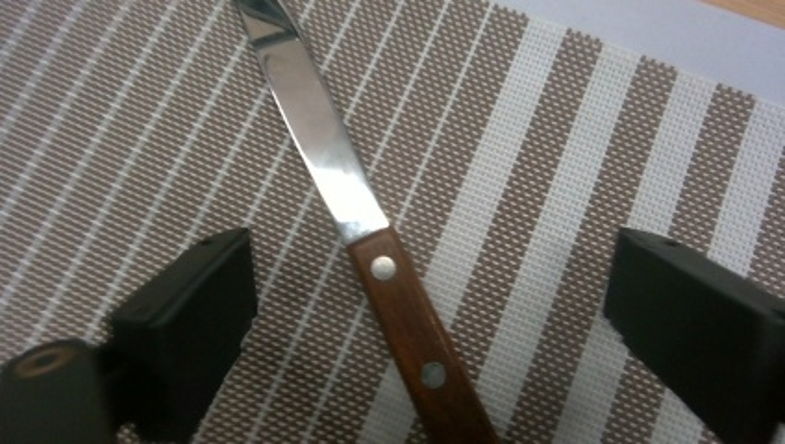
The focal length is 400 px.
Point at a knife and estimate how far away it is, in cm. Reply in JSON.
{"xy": [432, 370], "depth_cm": 9.7}
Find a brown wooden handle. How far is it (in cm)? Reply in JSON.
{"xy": [448, 406], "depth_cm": 9.6}
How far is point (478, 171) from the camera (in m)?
0.112
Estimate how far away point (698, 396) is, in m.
0.066
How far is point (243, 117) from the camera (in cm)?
11.5
